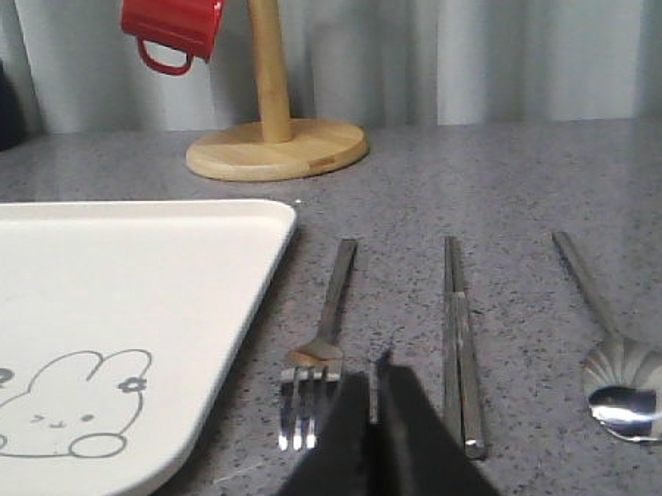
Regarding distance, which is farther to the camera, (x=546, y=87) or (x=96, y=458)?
(x=546, y=87)

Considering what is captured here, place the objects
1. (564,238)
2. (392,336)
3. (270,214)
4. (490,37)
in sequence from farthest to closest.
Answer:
(490,37)
(270,214)
(564,238)
(392,336)

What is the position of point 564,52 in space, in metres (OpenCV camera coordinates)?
(0.208, -0.175, 0.633)

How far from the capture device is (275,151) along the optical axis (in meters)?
0.564

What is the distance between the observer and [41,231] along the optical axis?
47.1 cm

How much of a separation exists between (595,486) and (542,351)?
8.0cm

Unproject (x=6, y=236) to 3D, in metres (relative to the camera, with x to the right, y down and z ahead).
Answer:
(-0.202, -0.007, 0.464)

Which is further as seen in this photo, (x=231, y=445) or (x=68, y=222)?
(x=68, y=222)

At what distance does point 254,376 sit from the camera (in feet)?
1.010

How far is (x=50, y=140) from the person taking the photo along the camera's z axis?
27.24 inches

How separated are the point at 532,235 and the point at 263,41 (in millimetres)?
264

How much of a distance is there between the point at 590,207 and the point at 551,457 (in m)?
0.241

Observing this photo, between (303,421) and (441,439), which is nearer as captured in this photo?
(441,439)

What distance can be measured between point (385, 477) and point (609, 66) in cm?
61.5

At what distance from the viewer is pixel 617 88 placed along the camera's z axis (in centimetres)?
63.2

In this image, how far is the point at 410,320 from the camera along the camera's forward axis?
340 mm

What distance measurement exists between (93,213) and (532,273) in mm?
285

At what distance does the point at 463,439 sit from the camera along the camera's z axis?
0.259 meters

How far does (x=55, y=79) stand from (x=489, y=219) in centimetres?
46.3

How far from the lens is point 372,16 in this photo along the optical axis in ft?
2.073

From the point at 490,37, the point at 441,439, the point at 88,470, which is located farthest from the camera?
the point at 490,37

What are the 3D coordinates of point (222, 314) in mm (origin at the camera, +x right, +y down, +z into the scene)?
(-53, 32, 357)

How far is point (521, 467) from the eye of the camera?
9.70 inches
